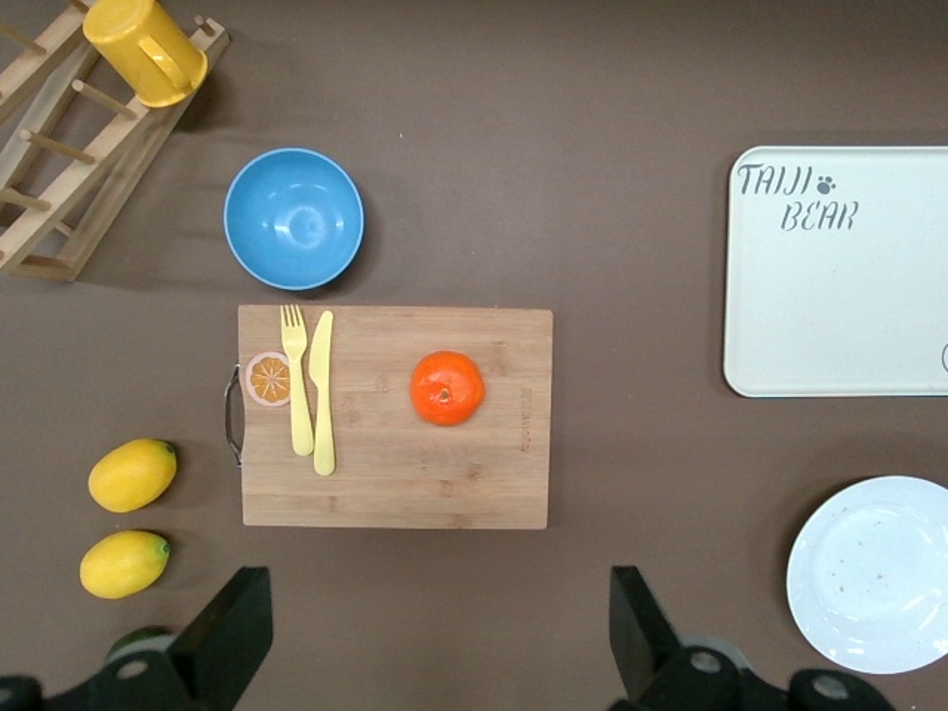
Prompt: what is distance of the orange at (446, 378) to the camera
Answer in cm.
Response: 55.1

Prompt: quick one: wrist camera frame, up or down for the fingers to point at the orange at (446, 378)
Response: up

